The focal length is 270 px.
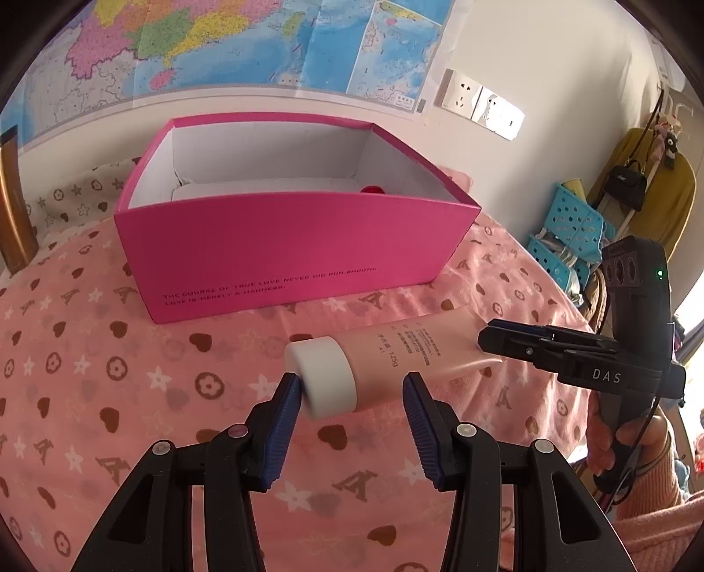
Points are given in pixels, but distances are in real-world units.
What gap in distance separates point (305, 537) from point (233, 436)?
4.01 inches

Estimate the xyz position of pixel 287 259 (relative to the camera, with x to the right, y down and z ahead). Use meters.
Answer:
(-0.047, -0.036, 0.188)

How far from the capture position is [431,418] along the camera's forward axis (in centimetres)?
8.5

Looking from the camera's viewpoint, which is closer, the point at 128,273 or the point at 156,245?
the point at 156,245

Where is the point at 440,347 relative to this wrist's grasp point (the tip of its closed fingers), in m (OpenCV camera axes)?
(0.054, -0.011, 0.029)

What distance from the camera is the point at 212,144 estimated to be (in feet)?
0.897

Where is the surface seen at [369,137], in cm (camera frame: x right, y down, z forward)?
(2.4, -26.2, 35.2)

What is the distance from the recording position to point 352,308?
9.67 inches

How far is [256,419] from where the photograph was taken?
0.273ft

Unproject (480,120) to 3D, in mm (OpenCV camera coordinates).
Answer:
(262, -390, 413)

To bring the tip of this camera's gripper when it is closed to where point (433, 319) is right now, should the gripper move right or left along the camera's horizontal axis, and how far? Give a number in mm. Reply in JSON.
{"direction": "right", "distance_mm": 54}

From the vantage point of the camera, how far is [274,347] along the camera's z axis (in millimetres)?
198

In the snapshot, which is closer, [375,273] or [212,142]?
[375,273]

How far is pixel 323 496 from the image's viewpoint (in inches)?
5.33

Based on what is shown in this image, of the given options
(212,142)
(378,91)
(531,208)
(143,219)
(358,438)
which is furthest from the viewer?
(531,208)

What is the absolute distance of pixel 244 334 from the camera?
198mm

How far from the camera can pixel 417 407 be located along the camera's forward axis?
9.6cm

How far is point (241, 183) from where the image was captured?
0.331 metres

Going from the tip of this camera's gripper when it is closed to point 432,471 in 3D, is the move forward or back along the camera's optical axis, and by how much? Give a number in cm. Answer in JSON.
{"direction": "back", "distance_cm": 5.9}

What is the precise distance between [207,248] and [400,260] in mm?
165

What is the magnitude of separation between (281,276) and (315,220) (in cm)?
5.4

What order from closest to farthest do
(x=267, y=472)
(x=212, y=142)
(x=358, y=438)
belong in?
(x=267, y=472)
(x=358, y=438)
(x=212, y=142)

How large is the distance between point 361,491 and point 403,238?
194 mm

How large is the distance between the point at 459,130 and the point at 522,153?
0.788ft

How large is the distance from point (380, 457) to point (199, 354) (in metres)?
0.148

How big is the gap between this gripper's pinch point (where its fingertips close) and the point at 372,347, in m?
0.019
